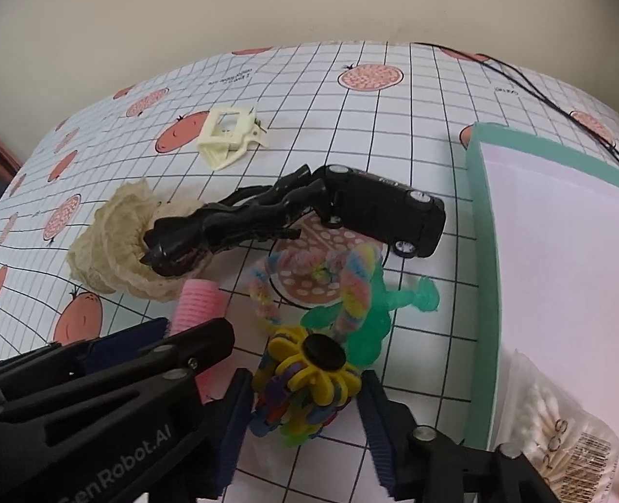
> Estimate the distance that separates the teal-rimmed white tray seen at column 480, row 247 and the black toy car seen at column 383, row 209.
2.1 inches
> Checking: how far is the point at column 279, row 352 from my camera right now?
3.9 inches
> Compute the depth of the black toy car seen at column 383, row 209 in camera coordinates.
5.4 inches
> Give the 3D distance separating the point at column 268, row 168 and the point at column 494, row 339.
6.9 inches
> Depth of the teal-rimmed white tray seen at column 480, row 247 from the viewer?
5.3 inches
